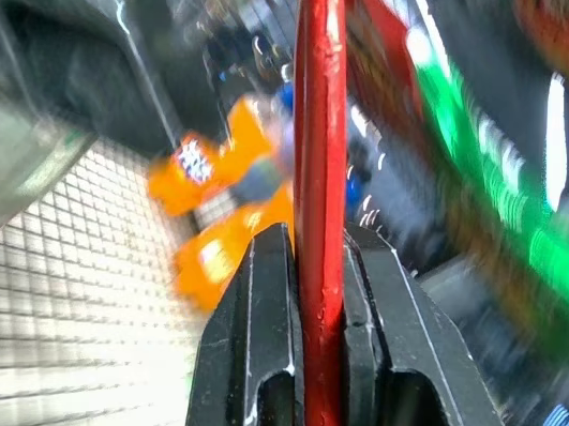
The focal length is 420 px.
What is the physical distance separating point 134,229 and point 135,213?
2.1 cm

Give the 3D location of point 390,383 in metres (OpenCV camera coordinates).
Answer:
(0.015, 0.024, 0.060)

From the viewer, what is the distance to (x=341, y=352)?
6.5 cm

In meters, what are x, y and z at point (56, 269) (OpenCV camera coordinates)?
(-0.139, 0.034, 0.251)

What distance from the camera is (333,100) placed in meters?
0.060

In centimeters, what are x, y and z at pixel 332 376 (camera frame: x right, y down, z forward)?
(0.7, 2.5, 6.5)

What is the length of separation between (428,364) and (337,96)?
4.0cm

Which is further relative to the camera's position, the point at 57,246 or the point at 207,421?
the point at 57,246

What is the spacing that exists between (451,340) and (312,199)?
0.030m

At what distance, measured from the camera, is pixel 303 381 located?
0.065 metres

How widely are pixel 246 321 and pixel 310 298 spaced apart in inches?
0.43

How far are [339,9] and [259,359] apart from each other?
0.052 meters

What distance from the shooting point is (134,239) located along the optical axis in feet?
1.151

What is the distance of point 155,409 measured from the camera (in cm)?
26.9

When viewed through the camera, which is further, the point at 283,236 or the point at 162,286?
the point at 162,286

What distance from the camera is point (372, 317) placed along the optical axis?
67 mm

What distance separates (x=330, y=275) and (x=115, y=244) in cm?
29.4

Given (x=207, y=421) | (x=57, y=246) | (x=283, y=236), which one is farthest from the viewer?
(x=57, y=246)

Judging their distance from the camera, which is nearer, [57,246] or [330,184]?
[330,184]

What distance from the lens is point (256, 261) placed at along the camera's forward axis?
78 mm

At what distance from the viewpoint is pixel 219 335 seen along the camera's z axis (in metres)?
0.067

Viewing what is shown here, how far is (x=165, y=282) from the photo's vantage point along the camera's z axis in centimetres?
36.3

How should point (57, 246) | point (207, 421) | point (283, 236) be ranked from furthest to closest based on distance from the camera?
1. point (57, 246)
2. point (283, 236)
3. point (207, 421)
